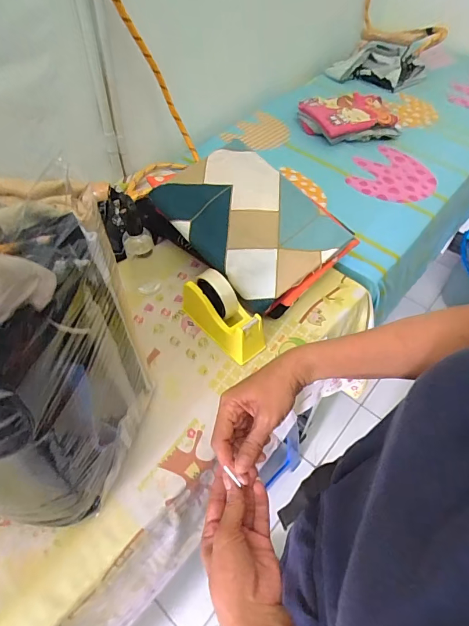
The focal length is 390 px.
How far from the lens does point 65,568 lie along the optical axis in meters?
0.470

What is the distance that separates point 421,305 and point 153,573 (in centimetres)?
177.5

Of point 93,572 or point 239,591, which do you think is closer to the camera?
point 239,591

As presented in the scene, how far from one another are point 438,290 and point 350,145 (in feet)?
3.733

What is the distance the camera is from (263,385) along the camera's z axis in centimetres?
39.7

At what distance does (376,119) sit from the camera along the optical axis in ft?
3.580

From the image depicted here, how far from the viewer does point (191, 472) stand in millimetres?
542

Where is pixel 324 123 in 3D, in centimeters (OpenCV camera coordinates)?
(24.5, -51.7, 106.6)

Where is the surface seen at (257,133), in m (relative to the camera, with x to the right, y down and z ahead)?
(0.062, -0.487, 1.057)

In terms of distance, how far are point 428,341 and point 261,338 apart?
0.896 feet

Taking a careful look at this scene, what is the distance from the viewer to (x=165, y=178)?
0.768 m

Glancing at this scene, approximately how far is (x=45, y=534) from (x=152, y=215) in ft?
2.005

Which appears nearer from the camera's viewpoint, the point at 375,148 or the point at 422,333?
the point at 422,333

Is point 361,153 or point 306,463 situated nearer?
point 361,153

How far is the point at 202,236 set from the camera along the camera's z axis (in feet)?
2.343

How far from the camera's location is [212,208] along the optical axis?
705 mm

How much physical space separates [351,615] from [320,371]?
0.228 m

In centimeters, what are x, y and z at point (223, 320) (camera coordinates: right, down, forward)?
(-1.9, 1.3, 63.7)

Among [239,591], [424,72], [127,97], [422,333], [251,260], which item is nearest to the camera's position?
[239,591]

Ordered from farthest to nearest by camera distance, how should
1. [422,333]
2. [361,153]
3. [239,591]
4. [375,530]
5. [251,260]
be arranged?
[361,153] > [251,260] > [422,333] > [239,591] > [375,530]

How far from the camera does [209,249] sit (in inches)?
28.59

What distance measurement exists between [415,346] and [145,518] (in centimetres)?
39.6

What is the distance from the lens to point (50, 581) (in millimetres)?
461
